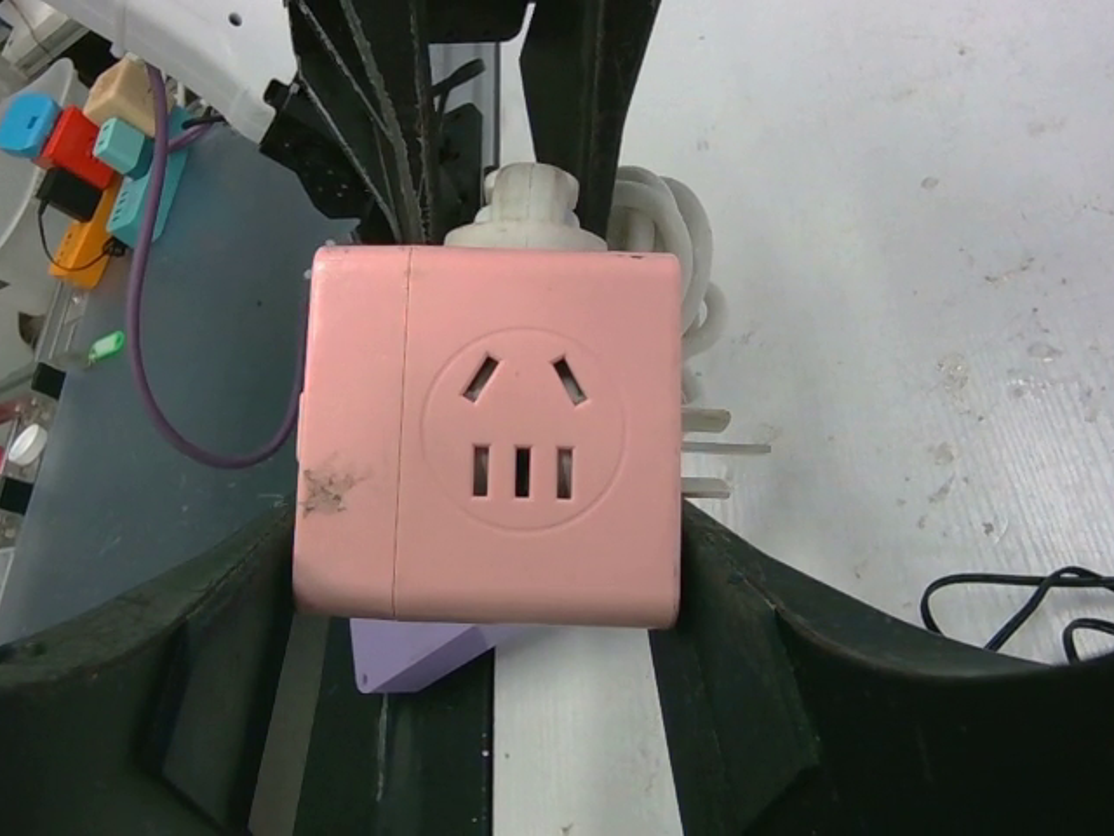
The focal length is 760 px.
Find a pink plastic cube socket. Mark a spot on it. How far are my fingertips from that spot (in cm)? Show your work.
Where the fingertips would meet: pixel (485, 509), depth: about 14.9 cm
Pink plastic cube socket: pixel (488, 431), depth: about 11.4 cm
Ahead = object depth - fingertip depth = 11.4 - 14.9 = -3.5 cm
Right of the fingertips: about 0.1 cm
Down from the fingertips: about -1.6 cm
Total distance = sqrt(ahead^2 + right^2 + down^2) = sqrt((-3.5)^2 + 0.1^2 + (-1.6)^2) = 3.8 cm
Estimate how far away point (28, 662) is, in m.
0.068
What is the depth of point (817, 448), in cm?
33.2
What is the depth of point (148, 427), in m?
0.634
